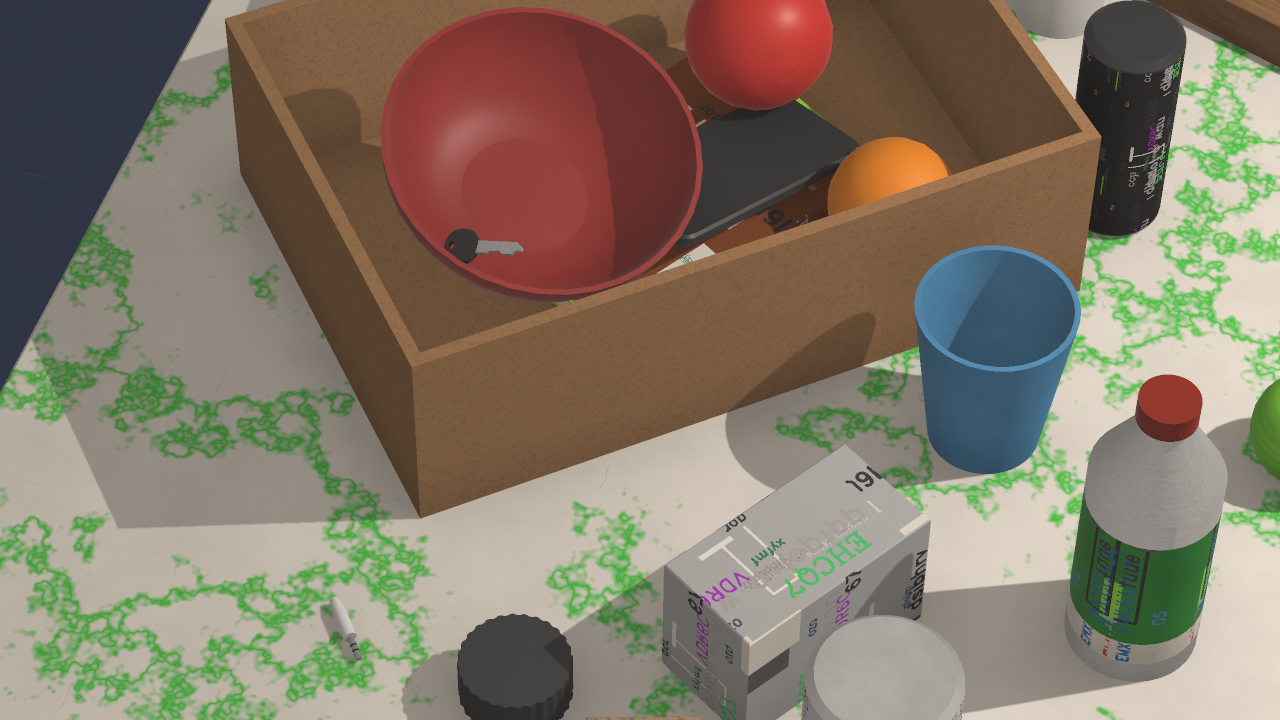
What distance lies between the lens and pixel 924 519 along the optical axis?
6.298 feet

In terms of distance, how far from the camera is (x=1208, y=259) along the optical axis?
2136 mm

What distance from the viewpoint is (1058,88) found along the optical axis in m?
2.051

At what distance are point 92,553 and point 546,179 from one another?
0.309 m

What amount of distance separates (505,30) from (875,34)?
26.0cm

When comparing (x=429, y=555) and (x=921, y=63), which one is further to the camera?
(x=921, y=63)

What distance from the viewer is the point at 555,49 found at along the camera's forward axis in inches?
82.25

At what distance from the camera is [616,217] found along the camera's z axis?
208.1 cm

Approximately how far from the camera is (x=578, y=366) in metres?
1.983

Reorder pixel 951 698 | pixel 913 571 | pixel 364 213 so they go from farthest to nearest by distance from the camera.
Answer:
pixel 364 213 → pixel 913 571 → pixel 951 698

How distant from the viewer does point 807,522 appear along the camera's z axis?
1918 mm

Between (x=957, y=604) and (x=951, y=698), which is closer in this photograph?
(x=951, y=698)

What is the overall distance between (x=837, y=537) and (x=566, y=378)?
16.9cm

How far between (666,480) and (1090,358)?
23.9 centimetres

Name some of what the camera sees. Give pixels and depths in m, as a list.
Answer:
- cup [995, 330]: 2.046 m
- can [1130, 108]: 2.065 m

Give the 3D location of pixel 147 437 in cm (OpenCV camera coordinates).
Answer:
(-25.4, 4.0, 205.1)

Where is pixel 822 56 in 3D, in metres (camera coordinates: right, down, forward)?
(0.098, -0.163, 2.132)

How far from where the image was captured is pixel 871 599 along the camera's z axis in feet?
6.330
